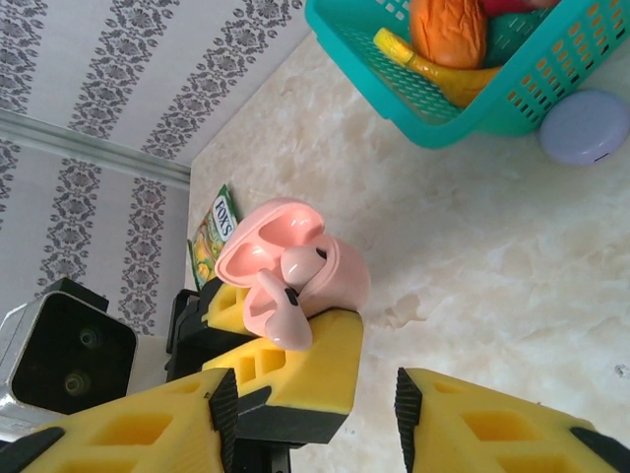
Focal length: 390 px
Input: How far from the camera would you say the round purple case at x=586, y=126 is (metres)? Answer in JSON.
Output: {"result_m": 0.242}
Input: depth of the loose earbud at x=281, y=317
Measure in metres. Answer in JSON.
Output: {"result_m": 0.118}
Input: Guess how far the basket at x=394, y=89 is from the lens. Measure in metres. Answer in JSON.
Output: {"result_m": 0.269}
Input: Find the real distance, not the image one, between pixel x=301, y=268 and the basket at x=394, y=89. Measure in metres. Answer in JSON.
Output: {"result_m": 0.194}
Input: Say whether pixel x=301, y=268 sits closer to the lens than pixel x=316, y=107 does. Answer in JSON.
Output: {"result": true}
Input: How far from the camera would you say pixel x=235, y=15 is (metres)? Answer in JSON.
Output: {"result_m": 0.537}
